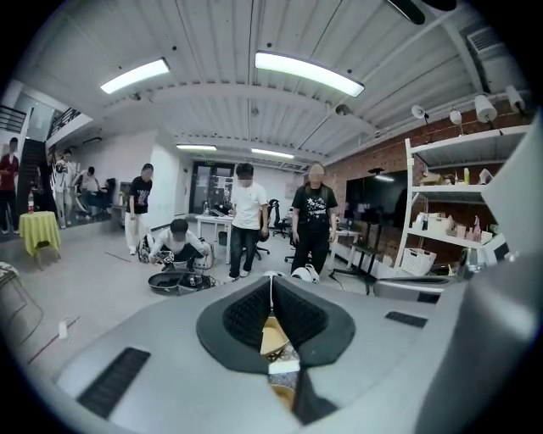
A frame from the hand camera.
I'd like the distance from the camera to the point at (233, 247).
5.4 ft

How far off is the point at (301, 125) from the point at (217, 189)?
12.2 ft

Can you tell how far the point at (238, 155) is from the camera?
13.2 ft

